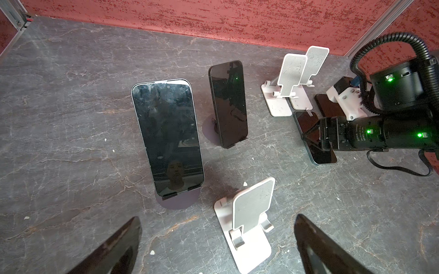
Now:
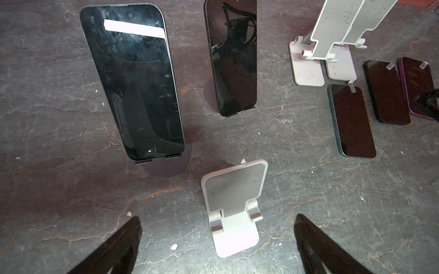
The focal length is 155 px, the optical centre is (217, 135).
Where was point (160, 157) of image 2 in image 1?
[185, 190]
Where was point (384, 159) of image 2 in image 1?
[345, 165]
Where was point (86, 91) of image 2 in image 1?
[95, 141]
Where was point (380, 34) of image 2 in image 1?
[320, 75]
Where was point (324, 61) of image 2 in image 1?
[289, 98]
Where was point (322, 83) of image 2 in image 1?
[290, 114]
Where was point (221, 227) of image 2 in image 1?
[243, 243]
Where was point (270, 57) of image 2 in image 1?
[249, 97]
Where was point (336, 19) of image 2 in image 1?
[292, 70]
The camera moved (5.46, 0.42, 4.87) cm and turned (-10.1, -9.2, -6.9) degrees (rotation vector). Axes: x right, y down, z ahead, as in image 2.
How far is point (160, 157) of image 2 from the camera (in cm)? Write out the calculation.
Same point in image 1: (185, 190)
Lens distortion: small
With the camera's turn undone = (185, 190) rotated by (10.1, 9.2, 6.9) degrees = (207, 157)
Shift in x = 207 - 160 = 47 px
Pixels from centre = 207 - 217 = -10 px
Depth = (focal length * move right - pixels from centre * move ahead) / shift = (155 * 5.46 - (-10) * 4.87) / 47 = (846.3 - (-48.7)) / 47 = 895 / 47 = 19.0 cm
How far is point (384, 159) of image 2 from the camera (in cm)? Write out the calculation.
Same point in image 1: (345, 165)
Lens distortion: small
With the camera's turn undone = (345, 165) rotated by (10.1, 9.2, 6.9) degrees = (385, 159)
Shift in x = 385 - 384 = 1 px, too small to triangulate
Depth by eye ~ 29.9 cm
